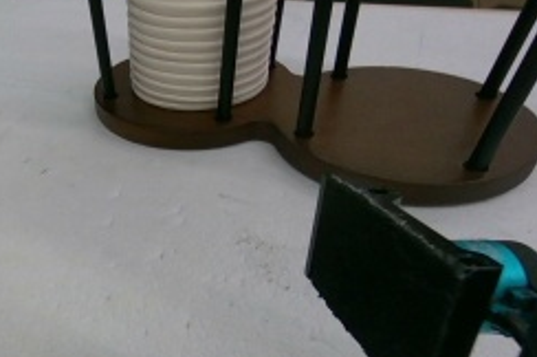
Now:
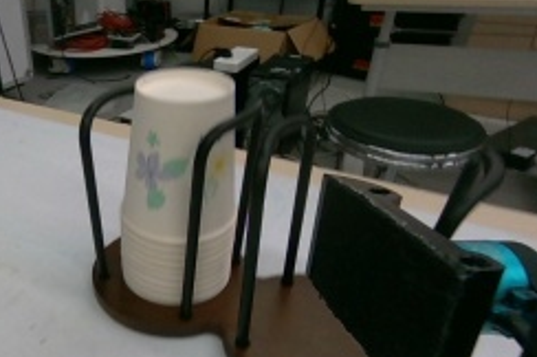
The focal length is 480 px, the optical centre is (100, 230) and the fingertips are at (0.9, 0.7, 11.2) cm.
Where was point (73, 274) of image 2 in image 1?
[69, 108]
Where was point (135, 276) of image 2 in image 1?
[153, 79]
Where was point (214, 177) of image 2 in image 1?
out of view
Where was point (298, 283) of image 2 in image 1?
[351, 75]
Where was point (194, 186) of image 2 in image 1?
out of view
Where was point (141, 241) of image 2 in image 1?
[162, 18]
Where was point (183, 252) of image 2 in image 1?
[223, 21]
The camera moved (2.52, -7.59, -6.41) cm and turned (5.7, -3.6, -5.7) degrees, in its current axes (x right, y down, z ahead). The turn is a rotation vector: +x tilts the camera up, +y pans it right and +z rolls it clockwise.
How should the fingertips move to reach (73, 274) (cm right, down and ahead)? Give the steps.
Match in image 1: (69, 108)
Lens distortion: small
Without the rotation = (69, 108) rotated by (-5.7, 3.6, 5.7) degrees = (109, 157)
Parallax in y = 157 - 274 = -117 px
Pixels from centre = 157 - 230 = -73 px
Depth = (focal length * move down - pixels from centre * move ahead) / parallax = (480 * (-7.59) - (-73) * (-6.41)) / (-117) = (-3643.2 - 467.93) / (-117) = -4111.13 / (-117) = 35.1 cm
Right of the camera = (x - centre x) * depth / focal length = (73 - 100) * 35.1 / 480 = -2.0 cm
Down from the camera = (y - centre y) * depth / focal length = (274 - 230) * 35.1 / 480 = 3.2 cm
Offset = (right, down, depth) - fingertips = (-2.0, 3.2, 35.1) - (0.9, 0.7, 11.2) = (-2.9, 2.5, 23.9) cm
Is that point where the fingertips would close? no
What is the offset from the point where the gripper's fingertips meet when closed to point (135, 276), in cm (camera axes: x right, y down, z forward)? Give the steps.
Match in image 1: (153, 79)
Lens distortion: small
Without the rotation = (153, 79) rotated by (-5.7, 3.6, 5.7) degrees = (194, 136)
Parallax in y = 136 - 276 = -140 px
Pixels from centre = 136 - 230 = -94 px
Depth = (focal length * move down - pixels from centre * move ahead) / parallax = (480 * (-7.59) - (-94) * (-6.41)) / (-140) = (-3643.2 - 602.54) / (-140) = -4245.74 / (-140) = 30.3 cm
Right of the camera = (x - centre x) * depth / focal length = (135 - 100) * 30.3 / 480 = 2.2 cm
Down from the camera = (y - centre y) * depth / focal length = (276 - 230) * 30.3 / 480 = 2.9 cm
Offset = (right, down, depth) - fingertips = (2.2, 2.9, 30.3) - (0.9, 0.7, 11.2) = (1.3, 2.2, 19.1) cm
Is that point where the fingertips would close? no
